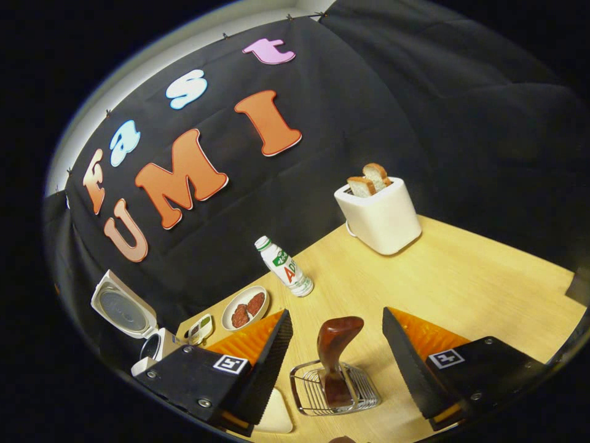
Input: what depth is the white toaster at (x=379, y=212) at
In millimetres, please. Just the number.
Output: 343
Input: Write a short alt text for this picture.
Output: Robot gripper over a breakfast-themed tabletop
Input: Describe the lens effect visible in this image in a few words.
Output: Wide fisheye view with dark corners
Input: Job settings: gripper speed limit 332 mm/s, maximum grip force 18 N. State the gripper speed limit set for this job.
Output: 332 mm/s
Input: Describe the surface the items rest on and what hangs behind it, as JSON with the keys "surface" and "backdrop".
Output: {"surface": "light wood-look tabletop", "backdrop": "black cloth with colorful letters"}
Input: I need to know which of the small white bottle at (x=285, y=267) and the wooden table at (x=459, y=277) is farther from the camera.
Output: small white bottle
Input: depth from camera for point (x=277, y=176)
In millimetres, please. Just the number.
Output: 684
Input: nearer the camera? point (x=292, y=100) or point (x=375, y=291)
Output: point (x=375, y=291)
